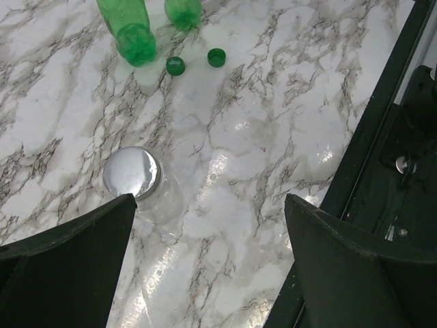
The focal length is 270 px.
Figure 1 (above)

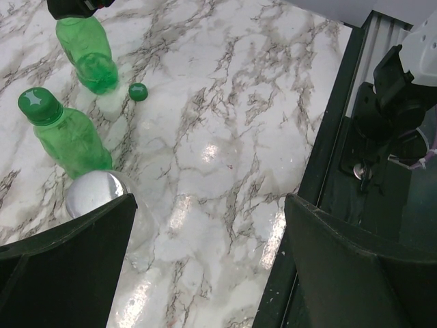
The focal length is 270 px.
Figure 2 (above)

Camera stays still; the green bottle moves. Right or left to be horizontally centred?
Right.
